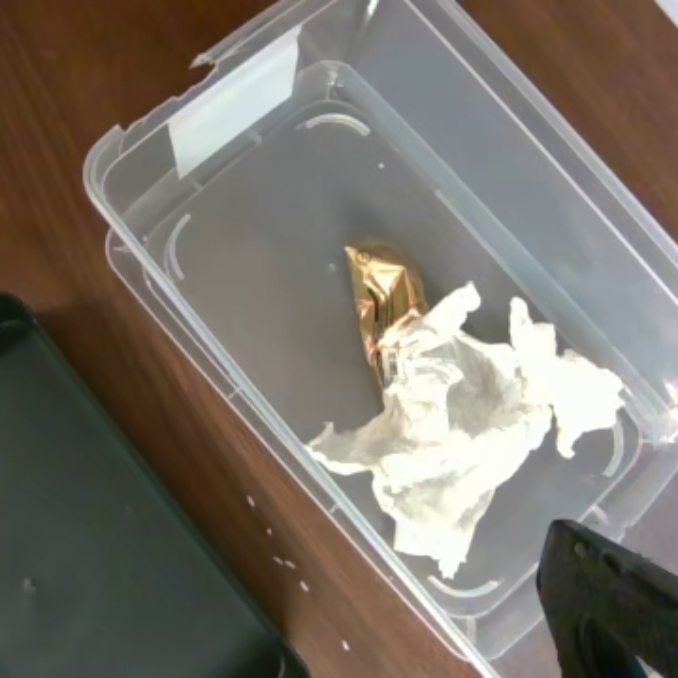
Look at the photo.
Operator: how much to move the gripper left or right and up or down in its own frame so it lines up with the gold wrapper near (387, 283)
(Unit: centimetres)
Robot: 7.5 centimetres to the right and 4.6 centimetres down
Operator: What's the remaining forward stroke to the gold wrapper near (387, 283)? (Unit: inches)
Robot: Approximately 9.5 inches
